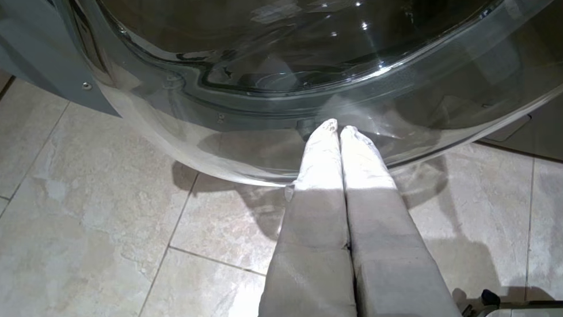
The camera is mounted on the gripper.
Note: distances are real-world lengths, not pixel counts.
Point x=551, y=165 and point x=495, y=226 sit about 186 mm from each other.
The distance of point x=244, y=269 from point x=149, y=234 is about 194 mm.
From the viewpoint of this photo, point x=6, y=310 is 677 mm away.
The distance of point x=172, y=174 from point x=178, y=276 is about 201 mm.
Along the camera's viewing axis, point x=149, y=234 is 724 mm out.
